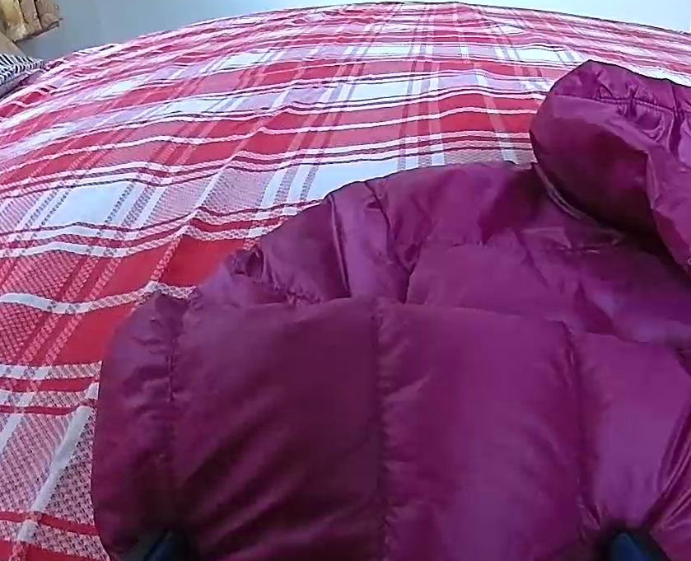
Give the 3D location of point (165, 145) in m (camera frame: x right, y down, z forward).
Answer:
(-0.120, -0.094, 0.320)

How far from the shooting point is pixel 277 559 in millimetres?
87

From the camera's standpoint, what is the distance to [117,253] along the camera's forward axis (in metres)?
0.220

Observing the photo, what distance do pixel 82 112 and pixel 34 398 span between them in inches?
16.15

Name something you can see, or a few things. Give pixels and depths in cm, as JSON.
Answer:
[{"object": "magenta quilted puffer jacket", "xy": [553, 413], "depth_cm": 9.4}]

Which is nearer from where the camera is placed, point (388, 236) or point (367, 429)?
point (367, 429)

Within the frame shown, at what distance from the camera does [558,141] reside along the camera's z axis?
0.153 m

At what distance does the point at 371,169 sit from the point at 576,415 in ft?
0.598

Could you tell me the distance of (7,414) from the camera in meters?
0.148

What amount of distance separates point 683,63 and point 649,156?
65.5 centimetres

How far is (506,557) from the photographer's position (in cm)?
8.1

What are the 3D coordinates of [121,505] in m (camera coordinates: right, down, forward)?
(-0.048, 0.044, 0.091)

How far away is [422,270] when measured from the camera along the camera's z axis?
13.8cm

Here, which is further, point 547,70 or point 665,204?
point 547,70

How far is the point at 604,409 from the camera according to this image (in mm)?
95

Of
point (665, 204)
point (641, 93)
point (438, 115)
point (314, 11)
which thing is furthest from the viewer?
point (314, 11)

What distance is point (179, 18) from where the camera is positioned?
5.701ft

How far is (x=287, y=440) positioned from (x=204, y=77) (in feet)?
1.535
